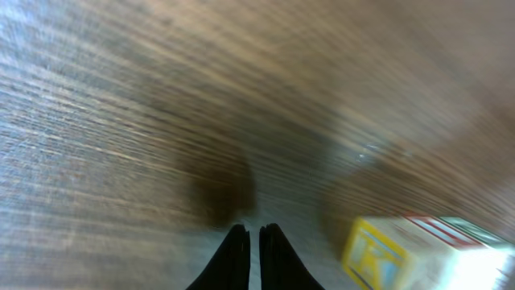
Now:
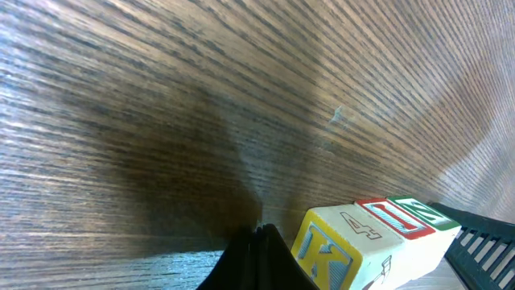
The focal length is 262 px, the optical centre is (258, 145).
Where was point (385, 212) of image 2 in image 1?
[434, 227]
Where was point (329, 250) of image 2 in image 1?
[380, 252]
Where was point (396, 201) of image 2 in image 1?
[445, 220]
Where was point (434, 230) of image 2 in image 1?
[485, 247]
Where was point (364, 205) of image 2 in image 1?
[413, 220]
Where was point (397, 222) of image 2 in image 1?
[446, 236]
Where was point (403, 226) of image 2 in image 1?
[453, 240]
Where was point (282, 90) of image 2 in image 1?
[338, 118]
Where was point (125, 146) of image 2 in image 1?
[234, 155]
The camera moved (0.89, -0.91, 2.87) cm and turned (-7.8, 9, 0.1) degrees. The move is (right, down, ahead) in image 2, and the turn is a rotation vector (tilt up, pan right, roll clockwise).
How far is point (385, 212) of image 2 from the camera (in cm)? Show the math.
Match in image 1: (434, 227)
Lens distortion: small
With the camera's turn undone = (434, 227) rotated by (7.8, -9, -0.1) degrees = (375, 184)
Disparity in y = 184 - 212 = -28 px
Pixels from centre = 184 - 145 = 39 px
Depth = (focal length · move down - pixels from centre · move ahead) / disparity = (262 · (-0.91) - 39 · 2.87) / (-28) = (-238.42 - 111.93) / (-28) = -350.35 / (-28) = 12.5 cm
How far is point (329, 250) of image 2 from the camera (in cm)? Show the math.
Match in image 1: (380, 252)
Lens distortion: small
With the camera's turn undone = (380, 252) rotated by (7.8, -9, -0.1) degrees = (329, 207)
Disparity in y = 207 - 250 = -43 px
Pixels from centre = 207 - 145 = 62 px
Depth = (focal length · move down - pixels from centre · move ahead) / disparity = (262 · (-0.91) - 62 · 2.87) / (-43) = (-238.42 - 177.94) / (-43) = -416.36 / (-43) = 9.7 cm
